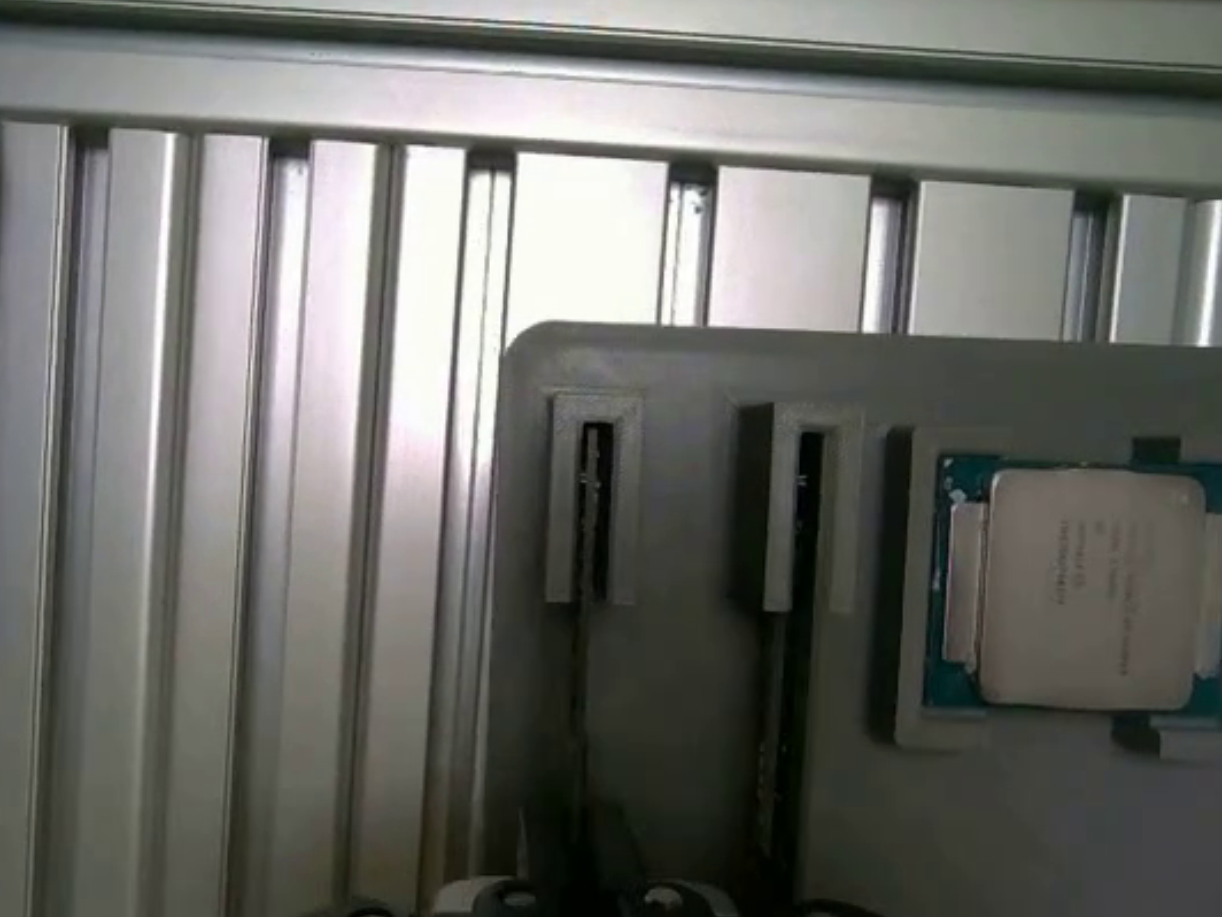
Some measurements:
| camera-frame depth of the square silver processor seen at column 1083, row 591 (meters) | 0.16 |
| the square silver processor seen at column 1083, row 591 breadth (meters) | 0.04 |
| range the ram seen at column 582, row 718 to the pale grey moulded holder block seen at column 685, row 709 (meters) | 0.02 |
